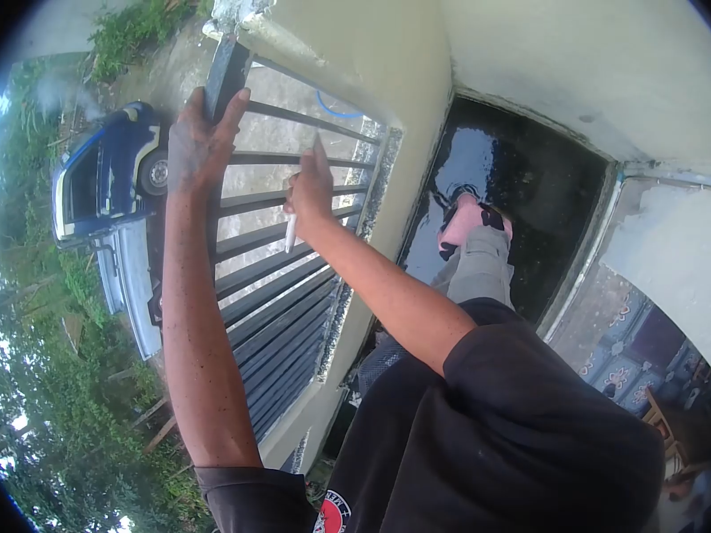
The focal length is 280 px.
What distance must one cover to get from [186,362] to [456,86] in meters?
1.446

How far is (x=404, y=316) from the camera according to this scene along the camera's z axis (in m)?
0.325

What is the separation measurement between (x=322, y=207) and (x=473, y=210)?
0.959 meters

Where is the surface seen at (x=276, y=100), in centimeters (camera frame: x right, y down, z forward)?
(-78.3, -161.3, 222.9)

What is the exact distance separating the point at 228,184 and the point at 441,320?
123.65 inches

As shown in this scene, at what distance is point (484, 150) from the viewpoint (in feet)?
4.049

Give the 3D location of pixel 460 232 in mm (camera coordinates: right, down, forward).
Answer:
(469, -153, 1160)

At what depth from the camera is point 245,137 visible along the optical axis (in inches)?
97.72

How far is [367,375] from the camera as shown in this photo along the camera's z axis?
425 millimetres

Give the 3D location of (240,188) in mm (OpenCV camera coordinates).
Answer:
(-1250, -839, 2696)

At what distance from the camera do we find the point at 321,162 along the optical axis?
384 millimetres

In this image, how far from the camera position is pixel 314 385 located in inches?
44.32

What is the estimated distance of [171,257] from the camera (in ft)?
0.681

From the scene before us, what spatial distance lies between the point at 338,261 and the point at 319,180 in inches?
4.64

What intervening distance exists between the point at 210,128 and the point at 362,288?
25.8cm

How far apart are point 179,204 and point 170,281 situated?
7.1cm

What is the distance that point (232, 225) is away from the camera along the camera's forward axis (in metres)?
2.959

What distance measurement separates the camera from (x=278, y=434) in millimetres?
879
